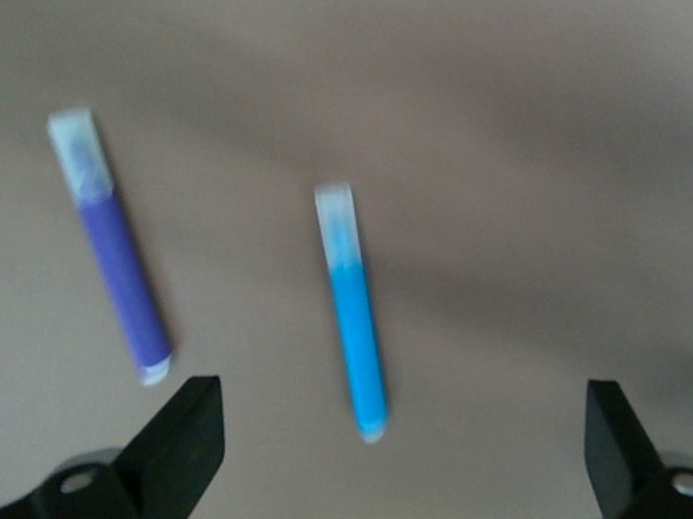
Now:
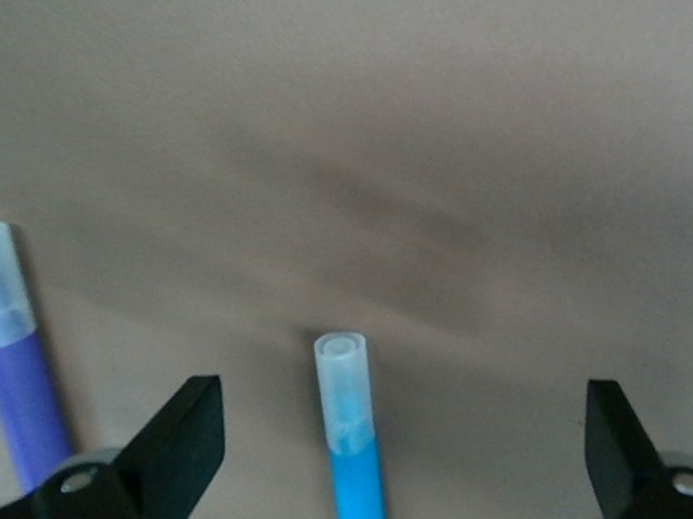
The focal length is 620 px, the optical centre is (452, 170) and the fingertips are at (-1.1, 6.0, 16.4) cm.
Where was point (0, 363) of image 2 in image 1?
[91, 216]
